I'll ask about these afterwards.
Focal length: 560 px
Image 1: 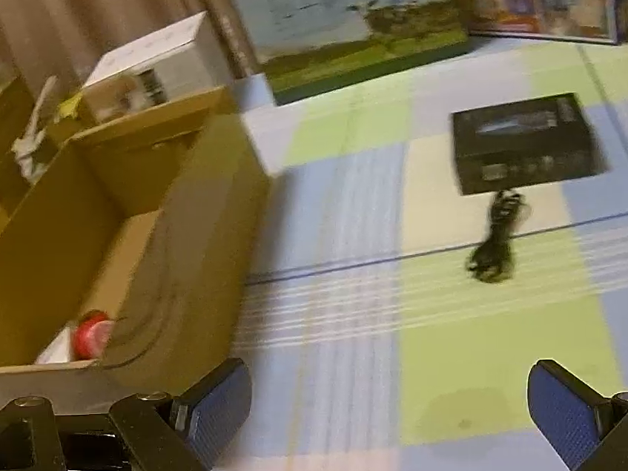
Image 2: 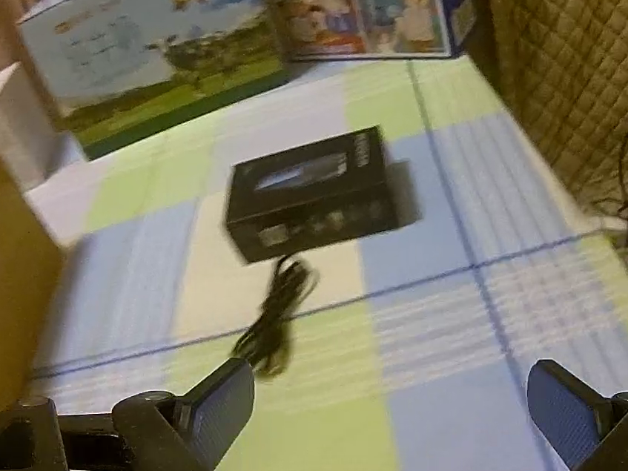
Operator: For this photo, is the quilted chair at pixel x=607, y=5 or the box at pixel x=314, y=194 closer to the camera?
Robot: The box
